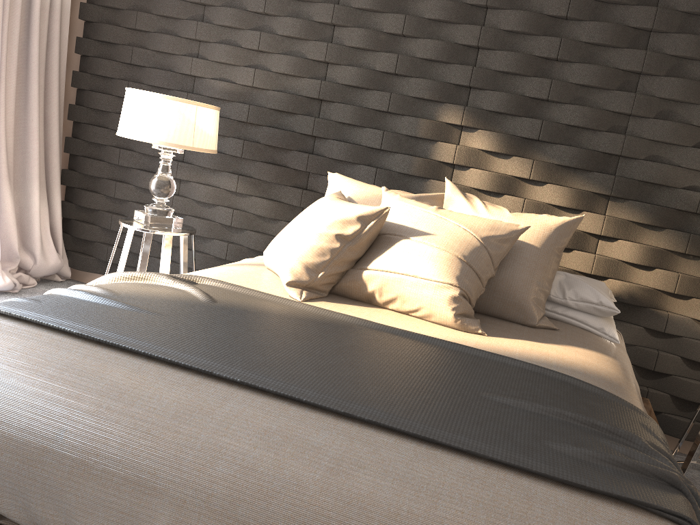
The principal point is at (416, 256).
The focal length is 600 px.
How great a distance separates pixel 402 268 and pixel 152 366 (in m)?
0.97

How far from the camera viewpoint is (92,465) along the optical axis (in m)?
1.17

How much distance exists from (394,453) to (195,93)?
2.91 metres

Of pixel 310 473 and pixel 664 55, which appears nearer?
pixel 310 473

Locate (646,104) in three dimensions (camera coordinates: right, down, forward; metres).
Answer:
(1.10, -0.73, 2.87)

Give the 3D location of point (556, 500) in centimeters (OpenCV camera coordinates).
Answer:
(27, 47, 117)

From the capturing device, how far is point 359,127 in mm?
3246

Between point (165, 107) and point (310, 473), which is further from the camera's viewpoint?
point (165, 107)

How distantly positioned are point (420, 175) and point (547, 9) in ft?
3.36

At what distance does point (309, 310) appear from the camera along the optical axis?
1915mm

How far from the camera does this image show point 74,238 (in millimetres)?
3761

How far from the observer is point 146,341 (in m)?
1.45

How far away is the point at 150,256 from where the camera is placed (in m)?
3.63

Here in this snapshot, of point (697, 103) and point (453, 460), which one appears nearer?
point (453, 460)

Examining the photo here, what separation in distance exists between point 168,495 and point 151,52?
3.07 meters

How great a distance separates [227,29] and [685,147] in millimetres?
2512

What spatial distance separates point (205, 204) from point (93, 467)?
254 cm

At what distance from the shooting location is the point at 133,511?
1131 mm

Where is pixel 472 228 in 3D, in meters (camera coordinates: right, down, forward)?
(0.21, -0.10, 2.25)

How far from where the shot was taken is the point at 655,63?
2.84 m

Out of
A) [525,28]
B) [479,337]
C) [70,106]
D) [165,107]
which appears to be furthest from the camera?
[70,106]

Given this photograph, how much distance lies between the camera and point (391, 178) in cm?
321

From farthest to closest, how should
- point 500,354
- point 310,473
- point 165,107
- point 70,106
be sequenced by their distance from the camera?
point 70,106
point 165,107
point 500,354
point 310,473
